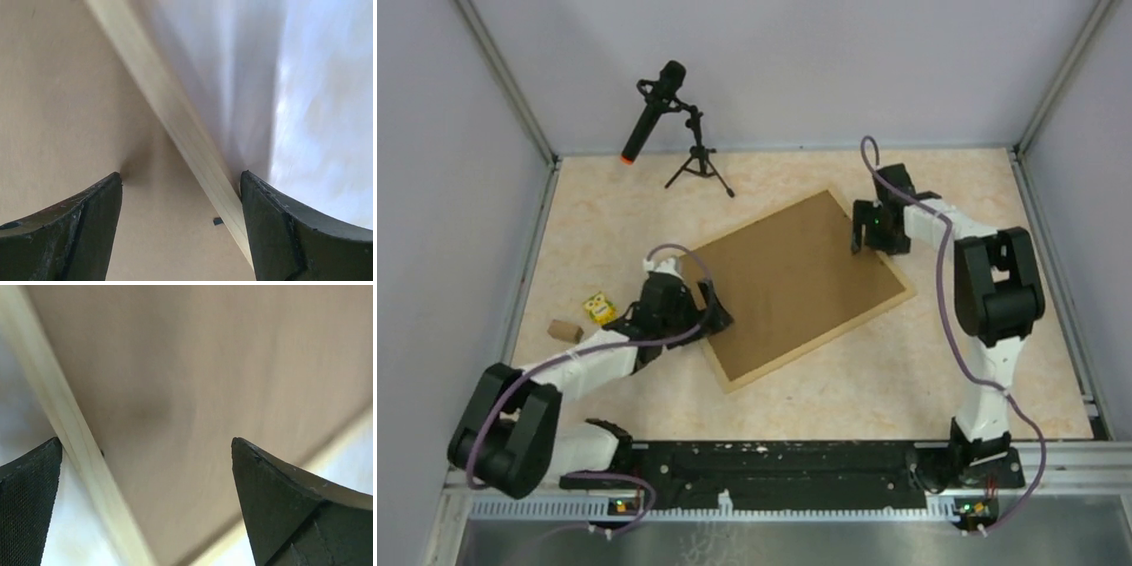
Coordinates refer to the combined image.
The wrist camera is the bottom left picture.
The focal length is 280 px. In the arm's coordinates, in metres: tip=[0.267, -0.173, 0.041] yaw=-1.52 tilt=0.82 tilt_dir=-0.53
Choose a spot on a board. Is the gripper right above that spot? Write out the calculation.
Board: at (233, 349)
Going straight down, the gripper lands at: (127, 432)
Gap right in the image ≈ 0.082 m
Gap up in the image ≈ 0.049 m
Image right, in the arm's axes = (cos(yaw), sin(yaw)) = (cos(-1.52), sin(-1.52)) = (0.051, -0.999)
Image up, in the arm's axes = (-sin(yaw), cos(yaw)) = (0.999, 0.051)
Move = gap right · image right + gap up · image up = 0.082 · (0.051, -0.999) + 0.049 · (0.999, 0.051) = (0.053, -0.079) m
New position = tip + move = (0.267, -0.173) + (0.053, -0.079) = (0.320, -0.252) m
Length of the move = √(0.053² + (-0.079)²) = 0.095 m
Lined up (within 0.02 m)? 0.095 ≥ 0.02, so no
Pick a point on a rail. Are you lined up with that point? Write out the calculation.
Rail: at (63, 415)
Going straight down, the gripper lands at: (127, 432)
Gap right in the image ≈ -0.037 m
Gap up in the image ≈ 0.015 m
Image right, in the arm's axes = (cos(yaw), sin(yaw)) = (cos(-1.52), sin(-1.52)) = (0.051, -0.999)
Image up, in the arm's axes = (-sin(yaw), cos(yaw)) = (0.999, 0.051)
Move = gap right · image right + gap up · image up = -0.037 · (0.051, -0.999) + 0.015 · (0.999, 0.051) = (0.013, 0.038) m
New position = tip + move = (0.267, -0.173) + (0.013, 0.038) = (0.280, -0.135) m
Length of the move = √(0.013² + 0.038²) = 0.040 m
Lined up (within 0.02 m)? 0.040 ≥ 0.02, so no
